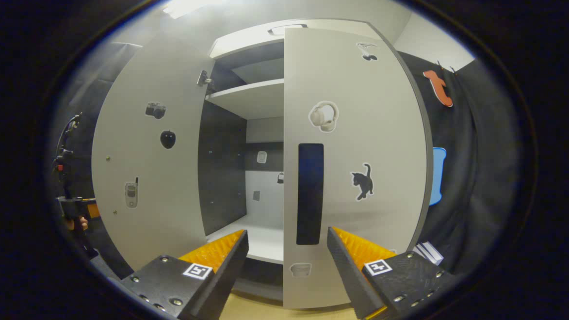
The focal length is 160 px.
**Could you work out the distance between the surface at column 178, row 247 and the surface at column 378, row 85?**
About 0.540 m, straight-line.

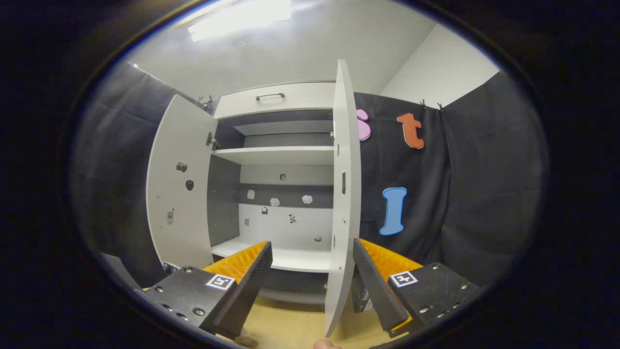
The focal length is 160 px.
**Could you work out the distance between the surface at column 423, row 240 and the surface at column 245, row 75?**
About 2.311 m, straight-line.

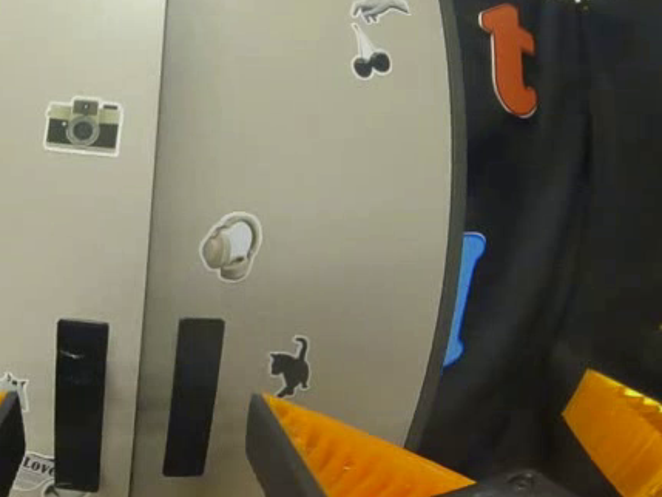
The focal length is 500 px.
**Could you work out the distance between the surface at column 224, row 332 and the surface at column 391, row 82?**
About 0.239 m, straight-line.

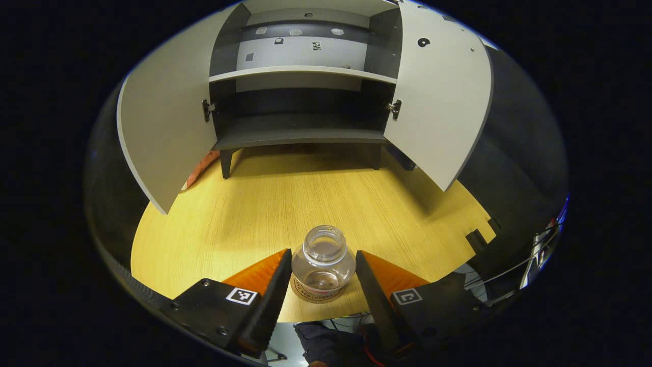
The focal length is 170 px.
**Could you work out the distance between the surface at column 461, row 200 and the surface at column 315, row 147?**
About 0.532 m, straight-line.

